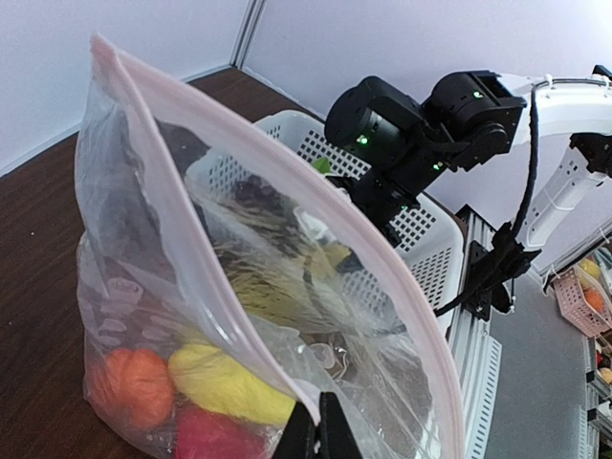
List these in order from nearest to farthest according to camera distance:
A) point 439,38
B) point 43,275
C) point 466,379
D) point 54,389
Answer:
1. point 54,389
2. point 43,275
3. point 466,379
4. point 439,38

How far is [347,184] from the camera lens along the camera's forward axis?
0.36 m

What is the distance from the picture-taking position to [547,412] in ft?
1.49

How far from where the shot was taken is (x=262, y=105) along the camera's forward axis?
657 mm

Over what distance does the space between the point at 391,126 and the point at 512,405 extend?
1.680 ft

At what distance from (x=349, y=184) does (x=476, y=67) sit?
45.6cm

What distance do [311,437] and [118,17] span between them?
0.60m

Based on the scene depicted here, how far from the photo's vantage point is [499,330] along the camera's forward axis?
533 mm

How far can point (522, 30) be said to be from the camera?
0.45 meters

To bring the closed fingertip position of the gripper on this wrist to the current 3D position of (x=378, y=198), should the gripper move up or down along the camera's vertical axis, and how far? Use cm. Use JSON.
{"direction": "up", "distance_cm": 9.4}

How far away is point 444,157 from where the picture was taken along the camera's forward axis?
0.867 feet

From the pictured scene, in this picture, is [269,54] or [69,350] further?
[269,54]

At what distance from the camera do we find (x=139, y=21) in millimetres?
412

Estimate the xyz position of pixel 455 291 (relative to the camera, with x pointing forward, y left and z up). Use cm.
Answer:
(38.5, -18.3, -6.7)

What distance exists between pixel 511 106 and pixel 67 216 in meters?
0.52

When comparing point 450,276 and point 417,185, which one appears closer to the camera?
point 417,185

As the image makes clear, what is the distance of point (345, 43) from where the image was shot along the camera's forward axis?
629 mm

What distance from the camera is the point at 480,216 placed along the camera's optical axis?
0.75 metres

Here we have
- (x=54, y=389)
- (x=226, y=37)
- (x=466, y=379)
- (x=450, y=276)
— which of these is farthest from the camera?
(x=226, y=37)

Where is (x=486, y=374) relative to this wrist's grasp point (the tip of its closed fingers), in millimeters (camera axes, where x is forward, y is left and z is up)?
(365, -290, -175)

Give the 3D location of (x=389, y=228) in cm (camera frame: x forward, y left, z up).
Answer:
(35.5, -8.5, 1.3)

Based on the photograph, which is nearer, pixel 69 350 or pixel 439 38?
pixel 69 350

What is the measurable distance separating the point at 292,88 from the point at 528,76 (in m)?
0.56

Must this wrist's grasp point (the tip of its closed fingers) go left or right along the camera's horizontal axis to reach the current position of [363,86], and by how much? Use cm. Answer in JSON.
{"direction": "right", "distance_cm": 4.0}

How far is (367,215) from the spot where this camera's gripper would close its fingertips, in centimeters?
25.5

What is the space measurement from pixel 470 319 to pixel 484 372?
100 millimetres

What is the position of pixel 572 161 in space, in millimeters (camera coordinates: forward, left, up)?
(340, -361, 109)
